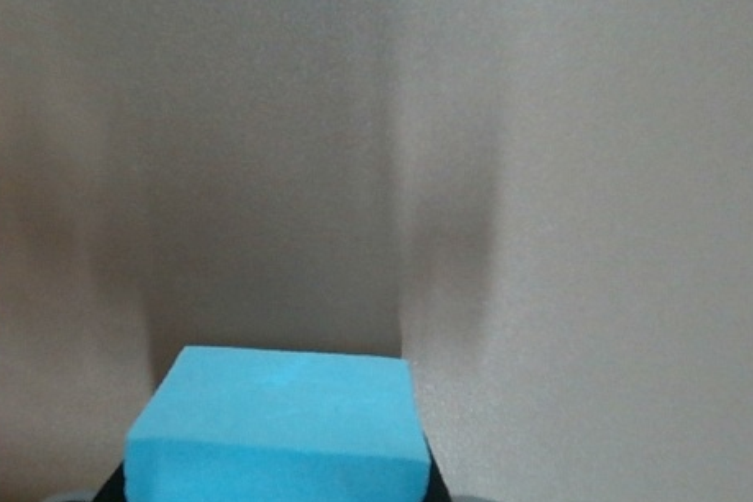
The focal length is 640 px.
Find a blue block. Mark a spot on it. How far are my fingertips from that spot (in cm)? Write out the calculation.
Where the fingertips would meet: pixel (285, 481), depth: about 16.4 cm
Blue block: pixel (278, 465), depth: about 11.9 cm
Ahead = object depth - fingertip depth = 11.9 - 16.4 = -4.5 cm
Right of the fingertips: about 0.2 cm
Down from the fingertips: about -2.0 cm
Straight-line distance = sqrt(ahead^2 + right^2 + down^2) = sqrt((-4.5)^2 + 0.2^2 + (-2.0)^2) = 4.9 cm
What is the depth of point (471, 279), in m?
0.175
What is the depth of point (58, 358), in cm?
18.1
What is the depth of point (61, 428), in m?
0.185
